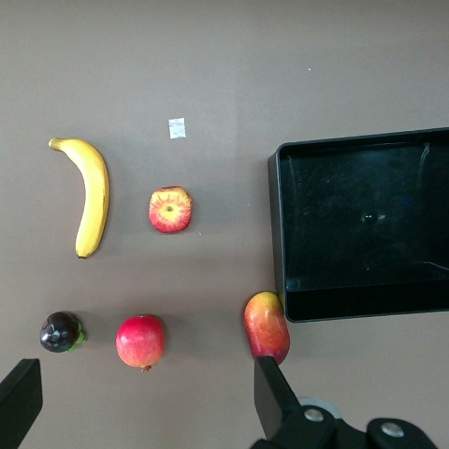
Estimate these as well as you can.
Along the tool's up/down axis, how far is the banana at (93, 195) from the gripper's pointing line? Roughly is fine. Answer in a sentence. The up/down offset of the banana at (93, 195) from the tool axis, in the gripper's frame, is 77 mm up.
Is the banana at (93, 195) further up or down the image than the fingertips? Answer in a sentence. In the image, the banana at (93, 195) appears further up.
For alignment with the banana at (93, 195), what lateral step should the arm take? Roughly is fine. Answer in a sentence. The arm's lateral step to align the jaws with the banana at (93, 195) is 110 mm left.
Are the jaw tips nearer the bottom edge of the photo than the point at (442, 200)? Yes.
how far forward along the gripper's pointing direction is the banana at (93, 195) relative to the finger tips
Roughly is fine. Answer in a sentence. The fingertips would come level with the banana at (93, 195) after a forward move of 387 mm.
